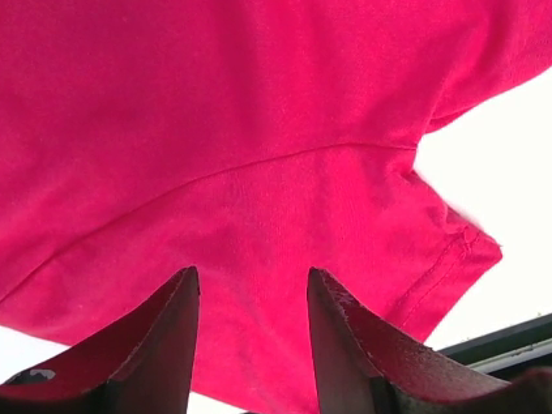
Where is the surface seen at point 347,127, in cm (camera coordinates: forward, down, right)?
(21.2, -3.2, 2.9)

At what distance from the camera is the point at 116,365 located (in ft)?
0.26

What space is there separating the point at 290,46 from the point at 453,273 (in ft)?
0.43

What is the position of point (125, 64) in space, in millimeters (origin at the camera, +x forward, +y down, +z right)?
(195, -55, -58)

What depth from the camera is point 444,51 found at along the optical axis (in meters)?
0.20

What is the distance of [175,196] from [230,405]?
0.13 metres

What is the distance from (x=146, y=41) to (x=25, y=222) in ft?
0.32

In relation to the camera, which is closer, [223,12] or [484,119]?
[223,12]

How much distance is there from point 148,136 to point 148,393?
0.474 feet

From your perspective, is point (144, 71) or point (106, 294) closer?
point (144, 71)

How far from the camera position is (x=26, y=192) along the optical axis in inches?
8.44

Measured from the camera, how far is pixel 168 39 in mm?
193

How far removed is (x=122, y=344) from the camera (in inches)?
3.47

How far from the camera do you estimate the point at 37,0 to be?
0.18 meters

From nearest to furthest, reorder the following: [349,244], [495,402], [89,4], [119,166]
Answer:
[495,402] < [89,4] < [119,166] < [349,244]

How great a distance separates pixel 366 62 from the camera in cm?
20.1

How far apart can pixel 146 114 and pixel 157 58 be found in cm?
2.3

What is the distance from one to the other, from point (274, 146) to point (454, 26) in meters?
0.08

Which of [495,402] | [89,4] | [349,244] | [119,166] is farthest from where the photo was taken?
[349,244]

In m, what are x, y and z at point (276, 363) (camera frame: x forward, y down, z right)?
(0.266, 0.082, 0.000)

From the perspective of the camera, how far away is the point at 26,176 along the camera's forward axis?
212mm

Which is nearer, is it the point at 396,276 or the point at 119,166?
the point at 119,166

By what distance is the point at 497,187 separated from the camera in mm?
233
